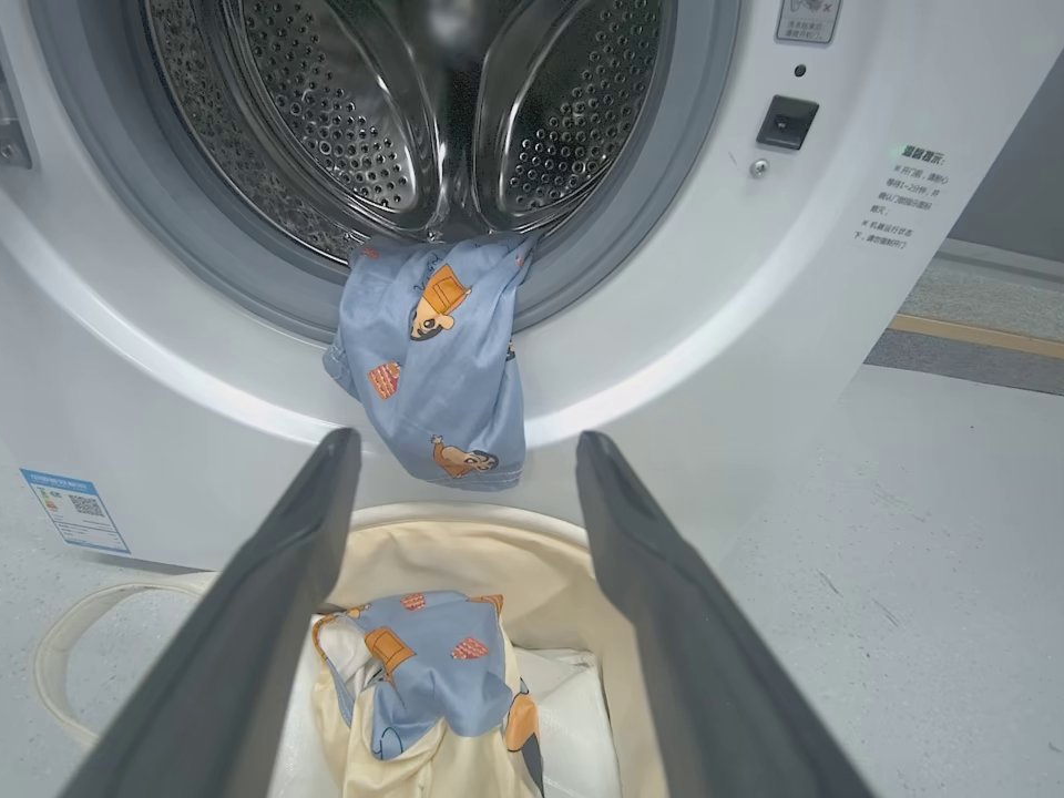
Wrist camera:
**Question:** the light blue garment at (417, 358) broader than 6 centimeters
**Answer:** Yep.

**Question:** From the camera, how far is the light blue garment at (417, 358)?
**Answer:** Roughly 32.1 centimeters.

